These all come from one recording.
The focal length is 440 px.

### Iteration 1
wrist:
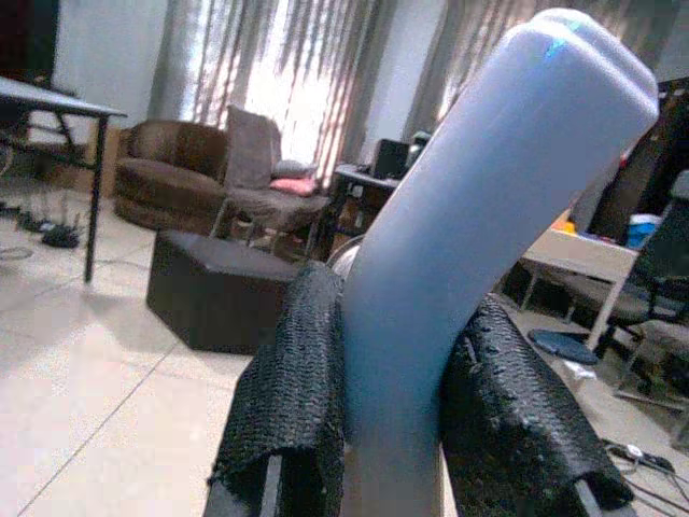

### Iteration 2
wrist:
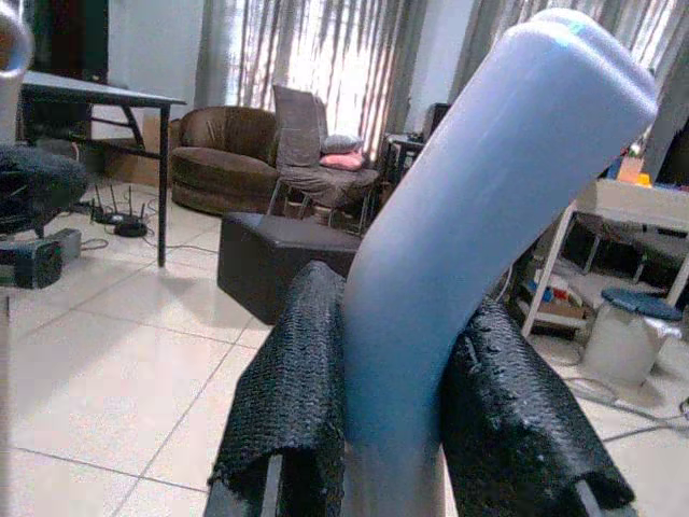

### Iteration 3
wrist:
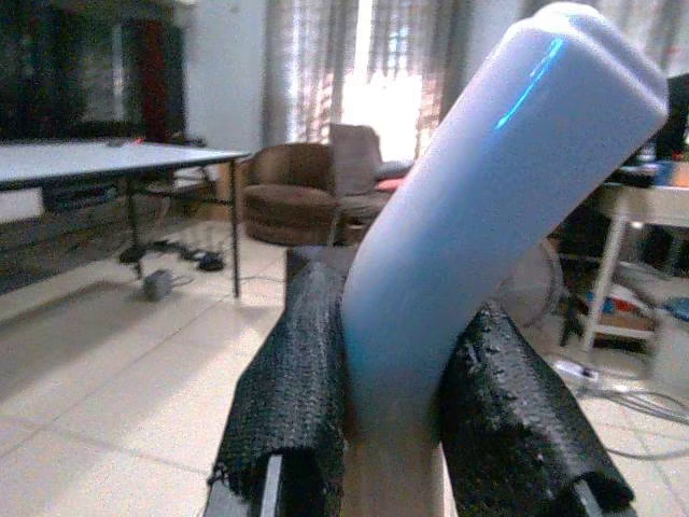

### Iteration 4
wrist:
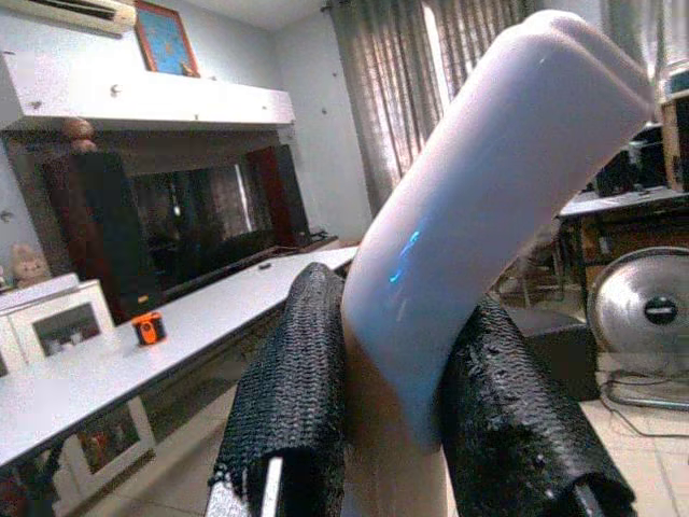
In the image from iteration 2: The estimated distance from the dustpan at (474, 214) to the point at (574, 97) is 21 mm.
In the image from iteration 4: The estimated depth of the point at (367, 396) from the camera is 74 mm.
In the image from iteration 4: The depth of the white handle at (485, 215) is 66 mm.
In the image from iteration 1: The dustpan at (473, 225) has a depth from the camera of 67 mm.
